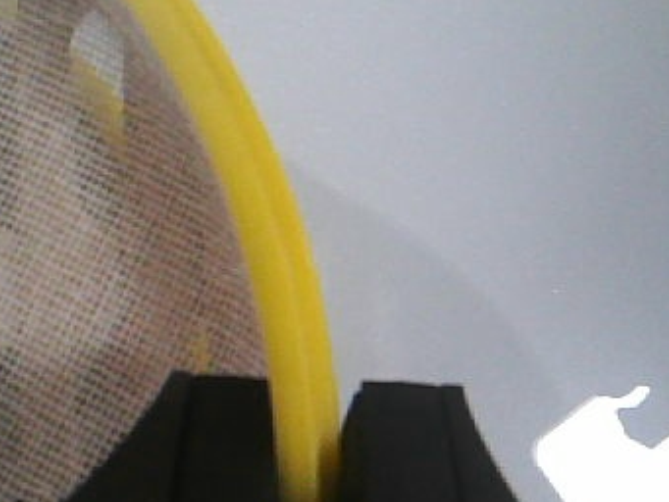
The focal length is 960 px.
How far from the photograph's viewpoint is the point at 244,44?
25.9 centimetres

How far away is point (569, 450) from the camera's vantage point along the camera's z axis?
0.832ft

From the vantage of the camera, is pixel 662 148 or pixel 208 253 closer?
pixel 208 253

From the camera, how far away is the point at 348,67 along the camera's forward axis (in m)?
0.26

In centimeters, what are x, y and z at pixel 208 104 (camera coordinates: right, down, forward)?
(-1.4, -1.6, 10.3)

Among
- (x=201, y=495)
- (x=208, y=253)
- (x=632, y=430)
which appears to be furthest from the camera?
(x=632, y=430)

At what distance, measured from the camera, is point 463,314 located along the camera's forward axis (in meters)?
0.26

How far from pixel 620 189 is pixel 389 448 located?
0.615 feet

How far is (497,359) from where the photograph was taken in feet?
0.84

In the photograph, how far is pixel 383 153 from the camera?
25.9 cm

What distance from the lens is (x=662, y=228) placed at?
0.862 ft

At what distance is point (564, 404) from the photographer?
0.836 feet

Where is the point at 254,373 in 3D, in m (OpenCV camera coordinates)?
(-0.011, 0.016, 0.129)

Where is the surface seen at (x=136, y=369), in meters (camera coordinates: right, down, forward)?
(-0.029, 0.017, 0.139)

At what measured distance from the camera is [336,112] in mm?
259

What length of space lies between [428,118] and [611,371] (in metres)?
0.08

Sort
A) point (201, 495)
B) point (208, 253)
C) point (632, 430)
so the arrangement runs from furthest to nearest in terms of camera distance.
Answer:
point (632, 430) > point (208, 253) > point (201, 495)

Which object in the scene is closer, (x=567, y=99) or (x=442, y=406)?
(x=442, y=406)

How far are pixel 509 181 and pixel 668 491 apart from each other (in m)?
0.09

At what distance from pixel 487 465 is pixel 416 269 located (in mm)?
165

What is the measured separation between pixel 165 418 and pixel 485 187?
0.18 m

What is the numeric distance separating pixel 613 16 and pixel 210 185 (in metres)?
0.17

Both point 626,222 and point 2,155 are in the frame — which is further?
point 626,222
